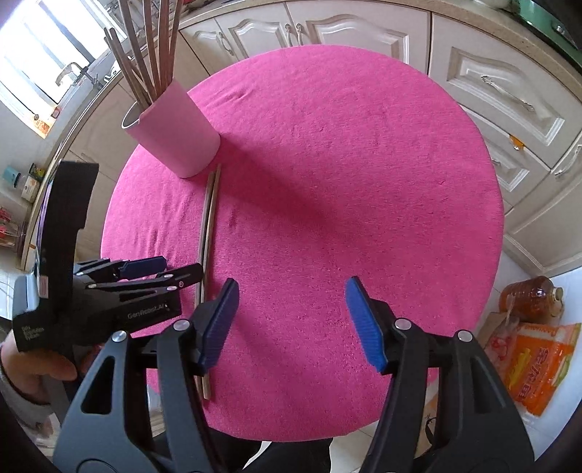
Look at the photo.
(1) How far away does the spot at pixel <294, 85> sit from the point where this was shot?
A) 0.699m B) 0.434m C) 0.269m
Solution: C)
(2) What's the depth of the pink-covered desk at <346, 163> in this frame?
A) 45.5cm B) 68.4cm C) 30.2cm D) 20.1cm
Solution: D)
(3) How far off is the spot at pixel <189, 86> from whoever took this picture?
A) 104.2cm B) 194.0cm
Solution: A)
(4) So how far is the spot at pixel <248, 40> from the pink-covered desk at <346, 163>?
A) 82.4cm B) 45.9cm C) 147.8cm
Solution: A)
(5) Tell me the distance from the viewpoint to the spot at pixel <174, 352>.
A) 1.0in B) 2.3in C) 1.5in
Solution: B)
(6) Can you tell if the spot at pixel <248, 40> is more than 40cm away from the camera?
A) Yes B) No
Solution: A)
